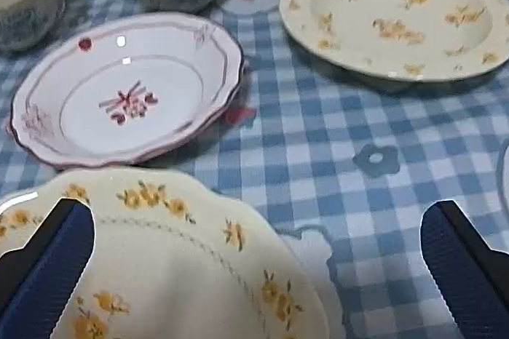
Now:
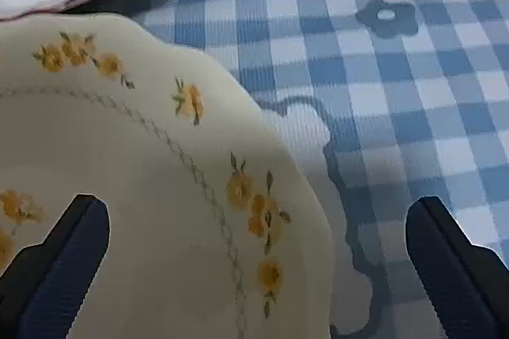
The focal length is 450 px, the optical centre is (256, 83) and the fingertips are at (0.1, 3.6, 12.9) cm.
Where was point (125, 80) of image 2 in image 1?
[189, 217]
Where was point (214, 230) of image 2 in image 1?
[253, 317]
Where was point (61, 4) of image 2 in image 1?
[135, 158]
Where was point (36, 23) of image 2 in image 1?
[119, 173]
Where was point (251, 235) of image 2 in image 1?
[277, 320]
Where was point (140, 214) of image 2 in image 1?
[202, 308]
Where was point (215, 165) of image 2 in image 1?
[253, 276]
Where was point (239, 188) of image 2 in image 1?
[269, 290]
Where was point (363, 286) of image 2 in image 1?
out of view
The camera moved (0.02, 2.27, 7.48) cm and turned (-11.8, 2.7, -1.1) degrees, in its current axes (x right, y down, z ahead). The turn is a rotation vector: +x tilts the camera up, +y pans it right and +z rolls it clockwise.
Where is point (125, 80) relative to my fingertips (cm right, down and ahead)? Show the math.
Same point in image 1: (189, 217)
Lens distortion: small
Without the rotation = (189, 217) rotated by (11.8, -2.7, 1.1) degrees = (168, 120)
Disparity in x = 168 - 125 = 43 px
Pixels from centre = 168 - 256 = -88 px
Depth = (focal length * move right - pixels from centre * move ahead) / disparity = (450 * 0.02 - (-88) * 7.48) / 43 = (9 - (-658.24)) / 43 = 667.24 / 43 = 15.5 cm
Right of the camera = (x - centre x) * depth / focal length = (125 - 256) * 15.5 / 450 = -4.5 cm
Down from the camera = (y - centre y) * depth / focal length = (80 - 83) * 15.5 / 450 = -0.1 cm
Offset = (right, down, depth) - fingertips = (-4.5, -0.1, 15.5) - (0.1, 3.6, 12.9) = (-4.6, -3.7, 2.6) cm
Is that point where the fingertips would close? no
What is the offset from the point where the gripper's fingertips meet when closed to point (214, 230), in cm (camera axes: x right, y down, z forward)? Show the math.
Same point in image 1: (253, 317)
Lens distortion: too large to triangulate
Depth ~ 12.8 cm
Right of the camera = (x - centre x) * depth / focal length = (214 - 256) * 12.8 / 450 = -1.2 cm
Down from the camera = (y - centre y) * depth / focal length = (230 - 83) * 12.8 / 450 = 4.2 cm
Offset = (right, down, depth) - fingertips = (-1.2, 4.2, 12.8) - (0.1, 3.6, 12.9) = (-1.3, 0.6, -0.1) cm
Is that point where the fingertips would close? yes
